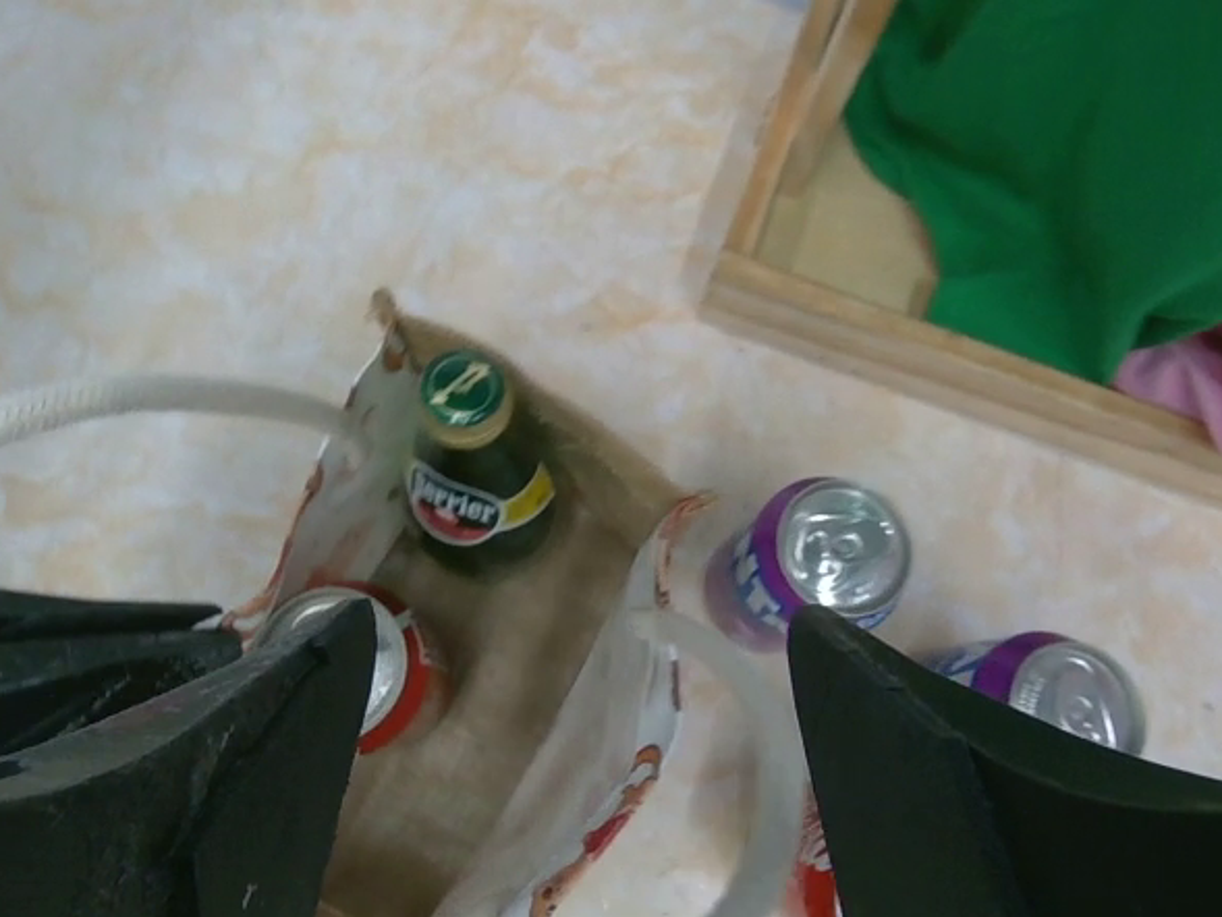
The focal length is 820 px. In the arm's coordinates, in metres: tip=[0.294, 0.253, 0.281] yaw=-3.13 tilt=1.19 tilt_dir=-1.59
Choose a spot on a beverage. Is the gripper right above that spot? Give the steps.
Beverage: at (826, 544)
Where the gripper would land: (549, 714)
Offset right in the image ≈ 0.103 m
Offset up in the image ≈ 0.057 m
Image right, in the arm's axes = (cos(yaw), sin(yaw)) = (cos(-3.13), sin(-3.13)) = (-1.000, -0.012)
Image up, in the arm's axes = (-sin(yaw), cos(yaw)) = (0.012, -1.000)
Move = offset right × image right + offset up × image up = 0.103 × (-1.000, -0.012) + 0.057 × (0.012, -1.000) = (-0.102, -0.058) m
New position = tip + move = (0.294, 0.253) + (-0.102, -0.058) = (0.192, 0.195) m
Distance to move = √((-0.102)² + (-0.058)²) = 0.117 m
Lined up (within 0.02 m)? 0.117 ≥ 0.02, so no
